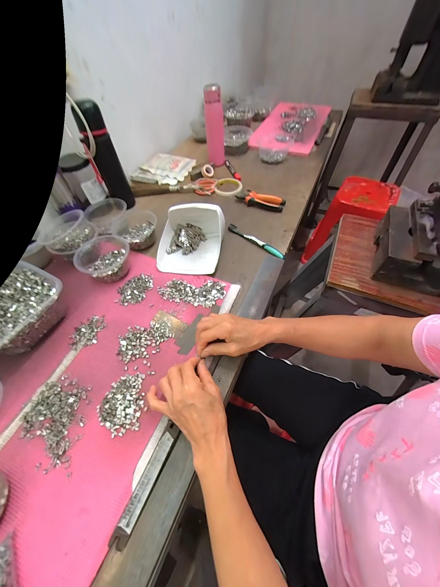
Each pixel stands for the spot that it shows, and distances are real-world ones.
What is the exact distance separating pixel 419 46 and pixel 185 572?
224.3 centimetres

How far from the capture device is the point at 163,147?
0.870 metres

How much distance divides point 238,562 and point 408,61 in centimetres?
178.7

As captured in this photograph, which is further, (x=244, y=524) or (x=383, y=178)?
(x=383, y=178)

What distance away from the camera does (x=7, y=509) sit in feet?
0.934

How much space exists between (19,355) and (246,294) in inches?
17.84

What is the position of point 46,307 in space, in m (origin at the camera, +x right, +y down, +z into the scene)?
(-0.319, 0.025, 0.401)

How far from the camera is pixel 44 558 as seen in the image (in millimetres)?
261

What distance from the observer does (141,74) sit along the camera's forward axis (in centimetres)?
72.3

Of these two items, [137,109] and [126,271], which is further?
[137,109]

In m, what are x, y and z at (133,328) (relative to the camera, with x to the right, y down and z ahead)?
(-0.172, 0.069, 0.434)

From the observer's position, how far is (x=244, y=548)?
233mm

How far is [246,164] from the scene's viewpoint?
79.8 cm

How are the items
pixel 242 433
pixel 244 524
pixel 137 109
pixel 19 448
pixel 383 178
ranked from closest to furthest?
pixel 244 524, pixel 19 448, pixel 242 433, pixel 137 109, pixel 383 178

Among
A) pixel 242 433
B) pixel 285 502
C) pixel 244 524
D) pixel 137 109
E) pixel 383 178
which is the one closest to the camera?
pixel 244 524

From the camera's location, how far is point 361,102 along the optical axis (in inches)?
43.66

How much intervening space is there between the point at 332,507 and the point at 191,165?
999mm

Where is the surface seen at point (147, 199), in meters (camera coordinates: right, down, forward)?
(-0.240, -0.310, 0.720)

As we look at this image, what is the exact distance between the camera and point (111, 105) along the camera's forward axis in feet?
2.211

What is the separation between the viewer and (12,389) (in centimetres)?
37.6

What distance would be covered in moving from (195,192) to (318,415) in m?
0.724

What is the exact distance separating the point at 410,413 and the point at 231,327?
24.1 cm
